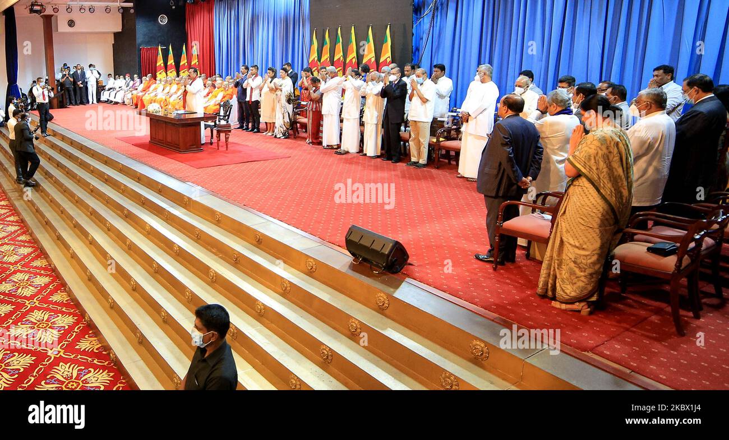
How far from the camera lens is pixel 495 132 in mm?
4020

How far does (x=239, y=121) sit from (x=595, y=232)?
34.9ft

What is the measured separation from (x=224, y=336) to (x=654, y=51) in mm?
6644

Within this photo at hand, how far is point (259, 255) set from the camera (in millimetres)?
4758

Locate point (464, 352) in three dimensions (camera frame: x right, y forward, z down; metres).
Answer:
(0.57, 3.17, 0.76)

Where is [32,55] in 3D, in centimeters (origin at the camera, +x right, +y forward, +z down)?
(-1183, 1981, -588)

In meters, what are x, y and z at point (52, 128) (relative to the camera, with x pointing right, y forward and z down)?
(-6.88, 12.24, -2.01)

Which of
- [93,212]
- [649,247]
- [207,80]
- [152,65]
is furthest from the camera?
[152,65]

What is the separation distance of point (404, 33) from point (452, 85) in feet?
4.78

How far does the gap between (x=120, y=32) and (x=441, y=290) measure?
2039 centimetres

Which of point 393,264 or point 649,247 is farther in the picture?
point 393,264

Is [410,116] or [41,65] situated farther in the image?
[41,65]

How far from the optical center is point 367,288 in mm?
3816

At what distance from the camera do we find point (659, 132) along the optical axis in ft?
12.7

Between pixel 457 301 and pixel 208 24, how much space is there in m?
16.5

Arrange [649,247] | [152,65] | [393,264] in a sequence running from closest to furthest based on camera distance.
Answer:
1. [649,247]
2. [393,264]
3. [152,65]

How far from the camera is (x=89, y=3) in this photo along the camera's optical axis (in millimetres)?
18844

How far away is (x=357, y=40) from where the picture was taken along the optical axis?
11.0 m

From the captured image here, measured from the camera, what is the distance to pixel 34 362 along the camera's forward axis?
4324 millimetres

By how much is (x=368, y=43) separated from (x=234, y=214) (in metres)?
6.36

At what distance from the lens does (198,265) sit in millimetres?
5027

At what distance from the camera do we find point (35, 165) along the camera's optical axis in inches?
359

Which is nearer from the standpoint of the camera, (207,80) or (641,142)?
(641,142)
